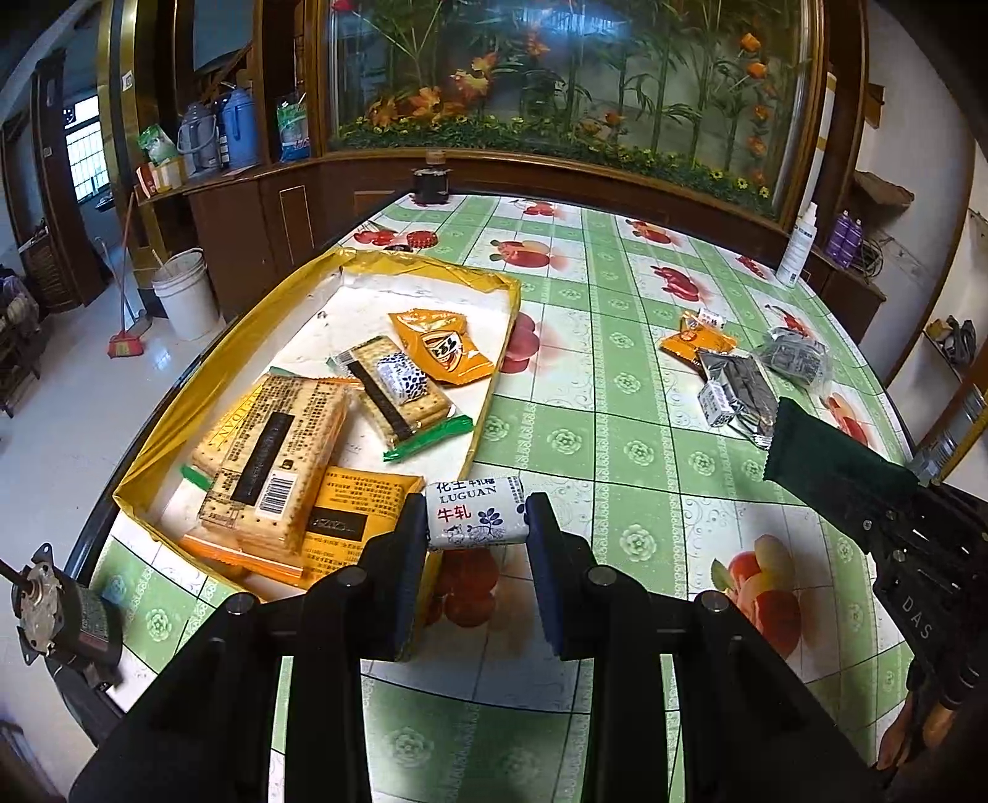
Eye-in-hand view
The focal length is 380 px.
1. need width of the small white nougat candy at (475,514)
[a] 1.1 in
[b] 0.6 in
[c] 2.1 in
[a]
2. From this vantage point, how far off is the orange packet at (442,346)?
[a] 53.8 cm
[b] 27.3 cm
[b]
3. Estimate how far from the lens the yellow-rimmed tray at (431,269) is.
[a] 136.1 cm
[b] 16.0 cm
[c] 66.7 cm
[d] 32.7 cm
[d]
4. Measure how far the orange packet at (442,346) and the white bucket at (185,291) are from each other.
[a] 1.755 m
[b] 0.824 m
[a]
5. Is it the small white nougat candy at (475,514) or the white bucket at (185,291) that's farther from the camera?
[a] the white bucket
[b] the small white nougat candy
[a]
